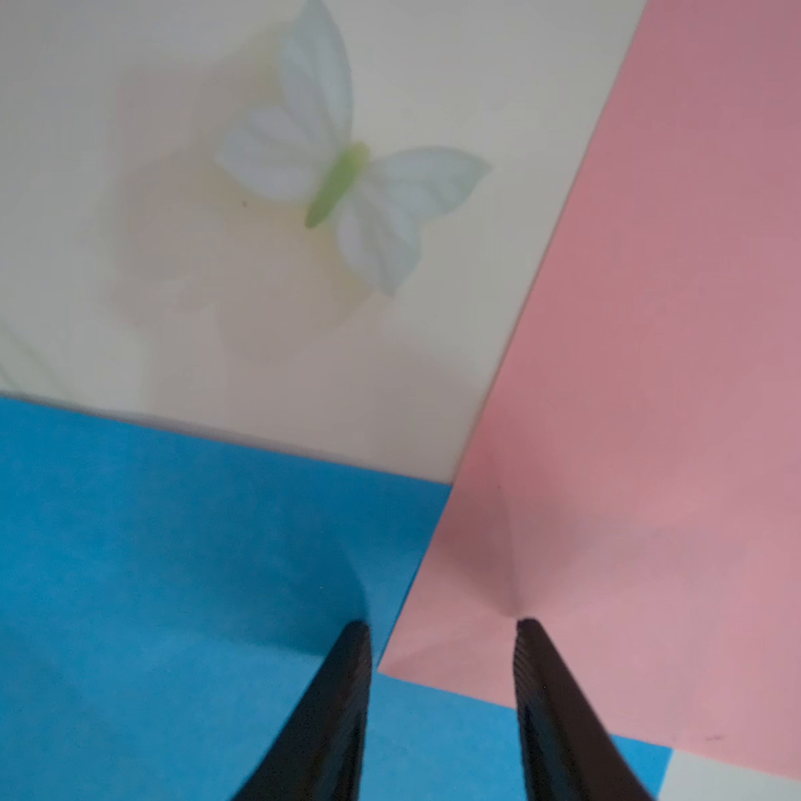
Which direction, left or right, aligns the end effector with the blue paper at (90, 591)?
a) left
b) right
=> a
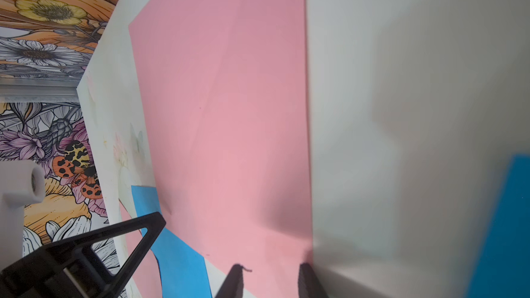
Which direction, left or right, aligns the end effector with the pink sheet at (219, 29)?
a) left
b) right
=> a
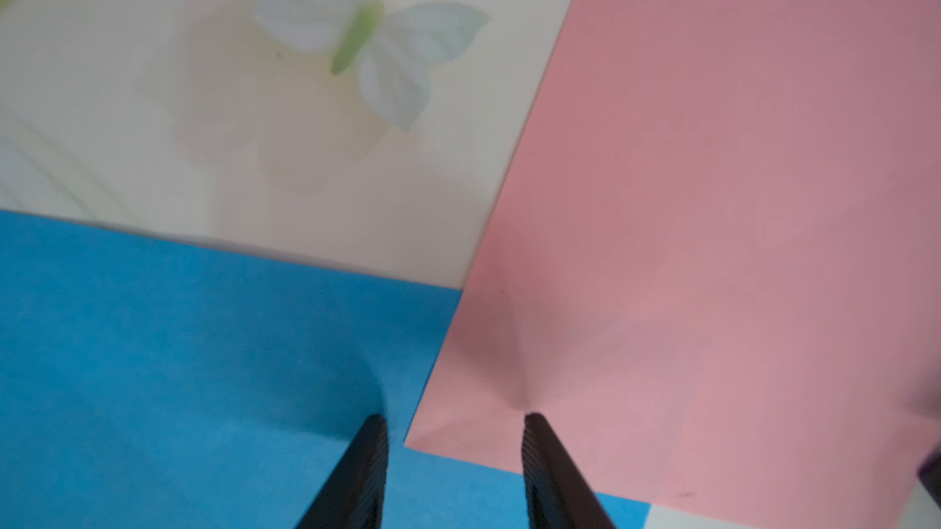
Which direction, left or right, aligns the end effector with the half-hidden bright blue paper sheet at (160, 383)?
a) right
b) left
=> b
